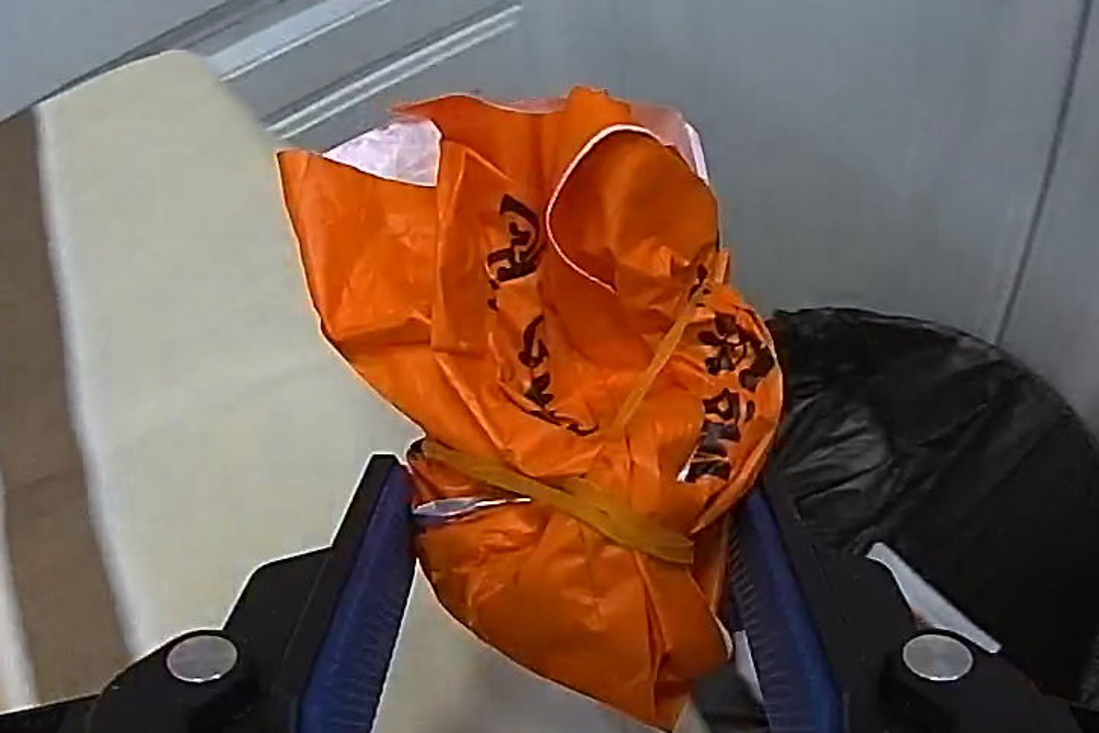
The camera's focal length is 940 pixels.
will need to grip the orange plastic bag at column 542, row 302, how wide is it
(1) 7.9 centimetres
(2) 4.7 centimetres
(2) 4.7 centimetres
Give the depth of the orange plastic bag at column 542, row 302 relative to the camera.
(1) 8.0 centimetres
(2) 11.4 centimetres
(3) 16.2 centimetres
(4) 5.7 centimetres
(2) 11.4 centimetres
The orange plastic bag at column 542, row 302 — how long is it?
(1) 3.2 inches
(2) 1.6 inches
(1) 3.2 inches
